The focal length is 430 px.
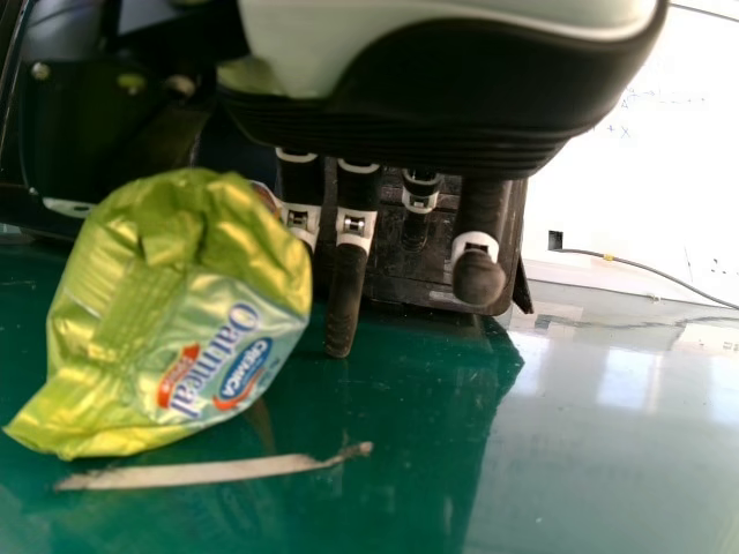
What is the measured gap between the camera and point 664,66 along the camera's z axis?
633mm

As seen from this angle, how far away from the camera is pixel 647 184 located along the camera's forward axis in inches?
26.51
